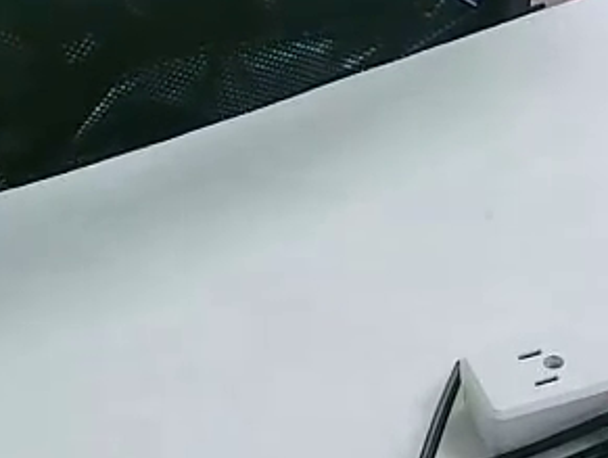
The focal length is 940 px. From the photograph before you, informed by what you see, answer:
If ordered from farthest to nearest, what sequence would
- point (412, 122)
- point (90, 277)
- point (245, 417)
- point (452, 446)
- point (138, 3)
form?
1. point (138, 3)
2. point (412, 122)
3. point (90, 277)
4. point (245, 417)
5. point (452, 446)

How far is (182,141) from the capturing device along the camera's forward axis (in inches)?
19.31

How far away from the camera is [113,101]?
64.5cm

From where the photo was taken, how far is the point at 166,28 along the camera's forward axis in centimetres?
62.5

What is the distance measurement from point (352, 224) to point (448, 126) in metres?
0.077

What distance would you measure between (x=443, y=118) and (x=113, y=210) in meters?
0.160

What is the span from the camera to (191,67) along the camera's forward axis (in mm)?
652

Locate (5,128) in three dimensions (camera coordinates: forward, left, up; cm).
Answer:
(62.4, 19.9, 6.7)

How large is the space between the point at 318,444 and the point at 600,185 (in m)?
0.160

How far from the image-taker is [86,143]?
65.5cm

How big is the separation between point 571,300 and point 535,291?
13 mm

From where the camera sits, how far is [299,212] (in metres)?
0.414

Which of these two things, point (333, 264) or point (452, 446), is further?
point (333, 264)

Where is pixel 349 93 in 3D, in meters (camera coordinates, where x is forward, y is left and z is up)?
(0.490, -0.023, 0.068)

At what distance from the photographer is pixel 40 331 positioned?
1.262 ft

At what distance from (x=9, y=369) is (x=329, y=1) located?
1.232 feet

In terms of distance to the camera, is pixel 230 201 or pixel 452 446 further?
pixel 230 201

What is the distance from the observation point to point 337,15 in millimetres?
661

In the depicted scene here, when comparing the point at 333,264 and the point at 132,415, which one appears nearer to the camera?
the point at 132,415

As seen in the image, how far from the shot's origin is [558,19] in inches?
19.66

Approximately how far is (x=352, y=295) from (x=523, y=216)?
7.4cm

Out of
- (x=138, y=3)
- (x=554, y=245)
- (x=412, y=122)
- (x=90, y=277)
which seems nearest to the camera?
(x=554, y=245)

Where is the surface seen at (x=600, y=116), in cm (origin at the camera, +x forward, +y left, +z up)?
(42.1, -12.5, 4.7)
